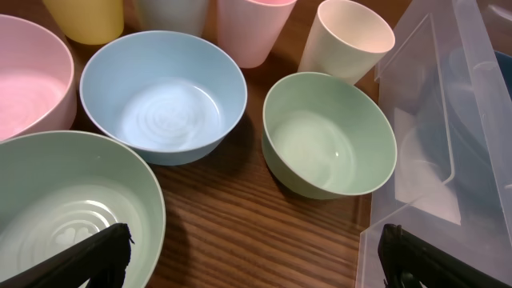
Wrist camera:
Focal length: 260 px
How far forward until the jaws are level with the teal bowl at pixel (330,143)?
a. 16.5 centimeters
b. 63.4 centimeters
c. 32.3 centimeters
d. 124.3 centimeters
a
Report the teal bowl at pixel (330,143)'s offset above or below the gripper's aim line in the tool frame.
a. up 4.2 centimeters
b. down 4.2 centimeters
b
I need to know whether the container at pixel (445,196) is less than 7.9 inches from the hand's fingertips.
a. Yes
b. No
a
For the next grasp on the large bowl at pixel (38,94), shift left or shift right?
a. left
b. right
a
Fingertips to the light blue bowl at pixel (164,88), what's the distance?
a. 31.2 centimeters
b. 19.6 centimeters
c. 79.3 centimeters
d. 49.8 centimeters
b
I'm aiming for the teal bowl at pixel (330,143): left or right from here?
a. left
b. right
b
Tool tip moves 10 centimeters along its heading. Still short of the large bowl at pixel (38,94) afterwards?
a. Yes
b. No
a
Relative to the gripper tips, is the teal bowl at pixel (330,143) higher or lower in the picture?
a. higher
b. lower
a
